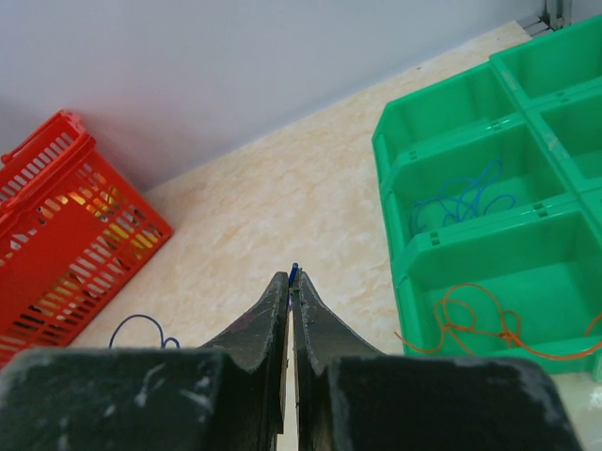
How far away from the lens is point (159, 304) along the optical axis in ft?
2.019

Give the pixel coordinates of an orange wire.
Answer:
(480, 324)

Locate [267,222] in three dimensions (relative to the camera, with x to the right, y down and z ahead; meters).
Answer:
(-0.054, -0.010, 0.605)

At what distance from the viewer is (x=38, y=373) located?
0.106ft

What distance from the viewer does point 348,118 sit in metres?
0.669

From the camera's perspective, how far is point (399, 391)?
32mm

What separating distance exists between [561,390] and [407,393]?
35.3 cm

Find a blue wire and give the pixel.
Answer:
(461, 196)

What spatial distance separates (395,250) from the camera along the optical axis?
0.407 metres

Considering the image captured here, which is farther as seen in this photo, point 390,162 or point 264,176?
point 264,176

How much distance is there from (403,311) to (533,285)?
0.127 metres

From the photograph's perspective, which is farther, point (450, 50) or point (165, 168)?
point (165, 168)

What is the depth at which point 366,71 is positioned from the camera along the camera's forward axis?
0.693 m

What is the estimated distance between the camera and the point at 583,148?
1.297 ft

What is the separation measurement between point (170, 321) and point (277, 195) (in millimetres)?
267

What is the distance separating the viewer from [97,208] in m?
0.602

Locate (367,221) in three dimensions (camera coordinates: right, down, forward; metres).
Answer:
(0.091, -0.010, 0.503)

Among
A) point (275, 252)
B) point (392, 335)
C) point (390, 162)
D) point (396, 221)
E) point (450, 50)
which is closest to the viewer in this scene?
point (392, 335)

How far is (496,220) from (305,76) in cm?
50.0
